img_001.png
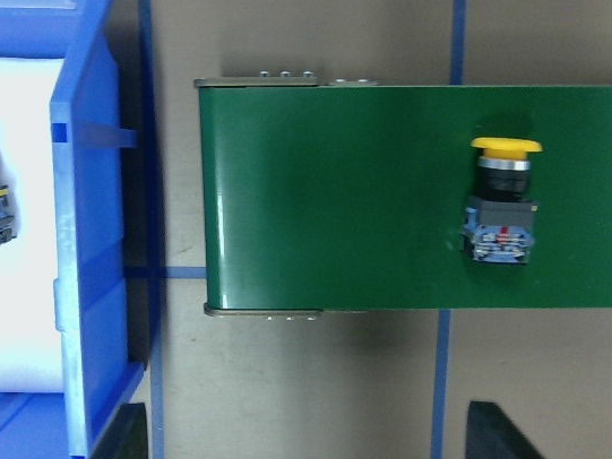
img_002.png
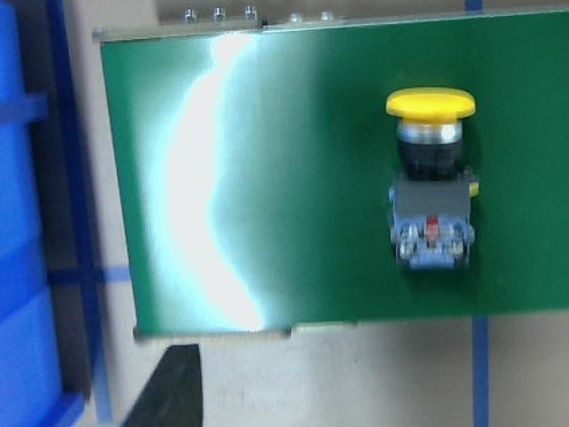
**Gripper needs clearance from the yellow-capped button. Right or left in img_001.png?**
left

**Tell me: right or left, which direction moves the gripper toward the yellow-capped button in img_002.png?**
right

